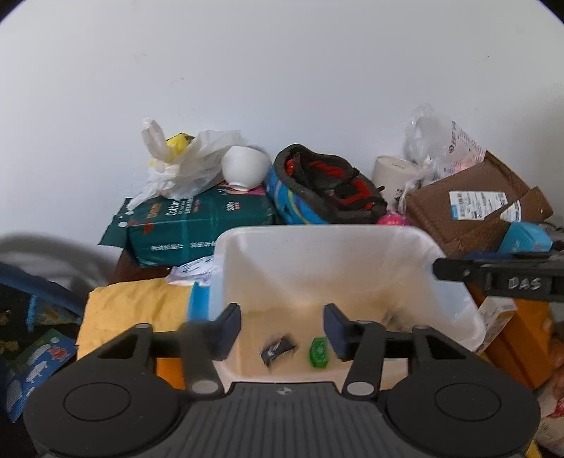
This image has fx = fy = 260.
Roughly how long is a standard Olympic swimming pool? An Olympic swimming pool is 50 metres long.
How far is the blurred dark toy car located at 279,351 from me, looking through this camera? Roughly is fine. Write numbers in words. thirty-two centimetres
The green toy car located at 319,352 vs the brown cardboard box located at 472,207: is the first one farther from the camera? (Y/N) N
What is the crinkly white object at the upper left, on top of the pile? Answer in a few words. A plastic bag
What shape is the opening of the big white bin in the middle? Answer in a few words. Rectangle with rounded corners
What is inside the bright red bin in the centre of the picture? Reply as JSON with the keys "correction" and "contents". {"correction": "The bin in the centre is white, not red", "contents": "a small dark object and a small green object"}
